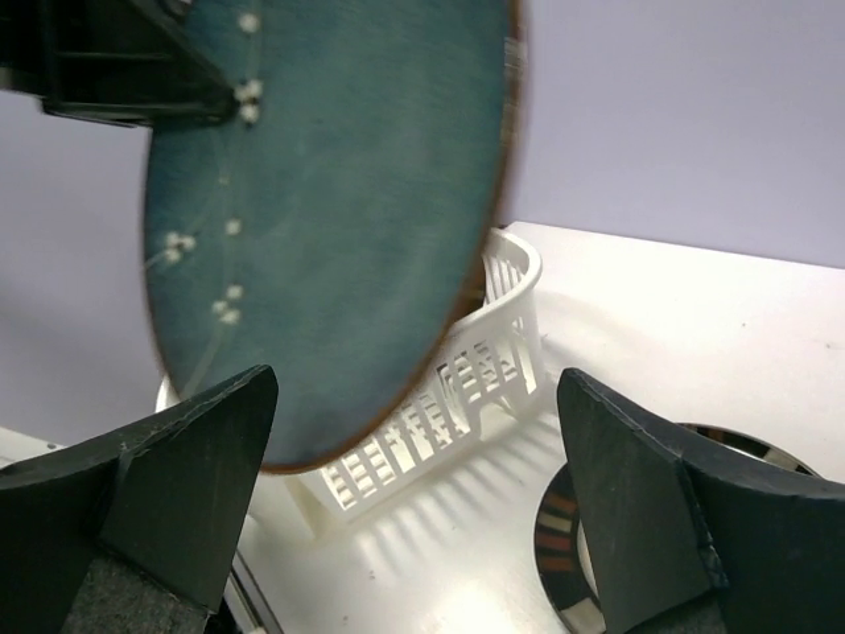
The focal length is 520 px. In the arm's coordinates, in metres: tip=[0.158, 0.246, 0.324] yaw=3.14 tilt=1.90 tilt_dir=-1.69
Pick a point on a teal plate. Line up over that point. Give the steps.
Teal plate: at (318, 223)
Going straight down, the gripper lands at: (413, 379)
Gap right in the image ≈ -0.021 m
Gap up in the image ≈ 0.043 m
Image right, in the arm's axes = (cos(yaw), sin(yaw)) = (cos(3.14), sin(3.14)) = (-1.000, 0.002)
Image up, in the arm's axes = (-sin(yaw), cos(yaw)) = (-0.002, -1.000)
Move = gap right × image right + gap up × image up = -0.021 × (-1.000, 0.002) + 0.043 × (-0.002, -1.000) = (0.021, -0.043) m
Goal = tip + move = (0.158, 0.246) + (0.021, -0.043) = (0.179, 0.203) m
Distance to move = √(0.021² + (-0.043)²) = 0.048 m
Lined up to begin with (within 0.02 m)? 0.048 ≥ 0.02, so no
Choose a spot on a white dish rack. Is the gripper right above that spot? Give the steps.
White dish rack: at (489, 363)
Going straight down, the gripper lands at: (413, 379)
Gap right in the image ≈ -0.010 m, ignoring height (the point only appears right of the landing spot because of the viewpoint)
Gap up in the image ≈ 0.289 m
Image right, in the arm's axes = (cos(yaw), sin(yaw)) = (cos(3.14), sin(3.14)) = (-1.000, 0.002)
Image up, in the arm's axes = (-sin(yaw), cos(yaw)) = (-0.002, -1.000)
Move = gap right × image right + gap up × image up = -0.010 × (-1.000, 0.002) + 0.289 × (-0.002, -1.000) = (0.009, -0.289) m
Goal = tip + move = (0.158, 0.246) + (0.009, -0.289) = (0.167, -0.043) m
Distance to move = √(0.009² + (-0.289)²) = 0.289 m
Lined up (within 0.02 m)? 0.289 ≥ 0.02, so no
